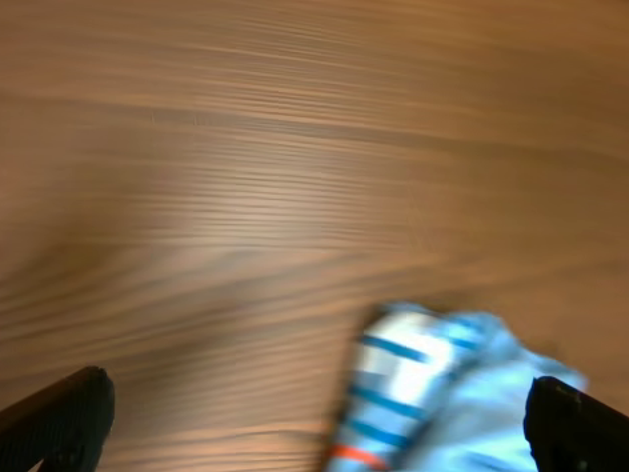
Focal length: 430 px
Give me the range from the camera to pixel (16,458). About 6.7 centimeters
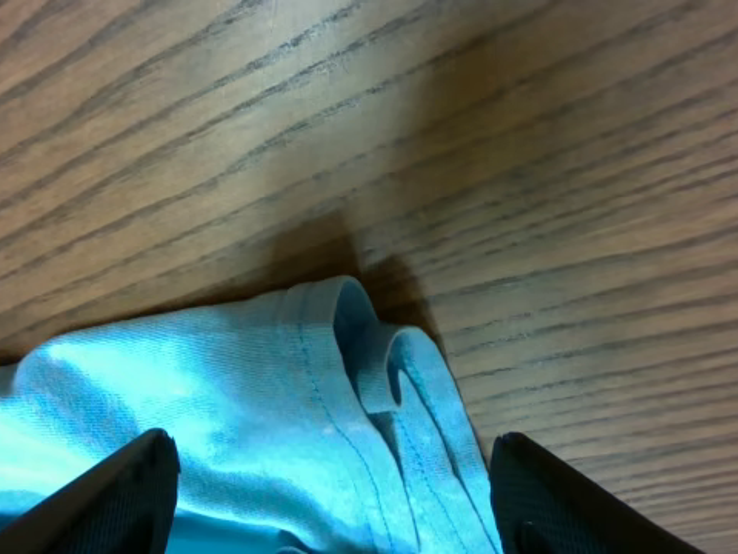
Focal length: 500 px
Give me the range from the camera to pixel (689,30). About 10.6 centimeters
